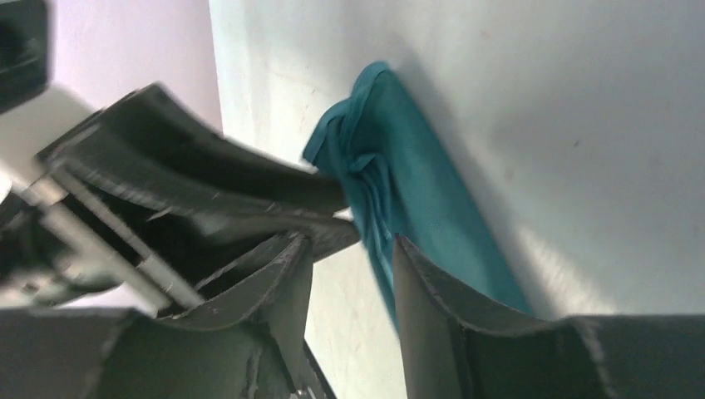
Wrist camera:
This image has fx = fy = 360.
<question>Depth estimate for pixel (648, 258), please. (Unit: cm) Number only.</question>
<answer>10.2</answer>
<question>Depth estimate for pixel (263, 191), please. (Unit: cm) Number only.</question>
<answer>19.5</answer>
<question>Depth estimate for pixel (489, 177), please. (Unit: cm) Number only.</question>
<answer>14.5</answer>
<question>Depth estimate for pixel (23, 209), please. (Unit: cm) Number only.</question>
<answer>17.1</answer>
<question>Depth estimate for pixel (585, 362), please. (Unit: cm) Number only.</question>
<answer>3.2</answer>
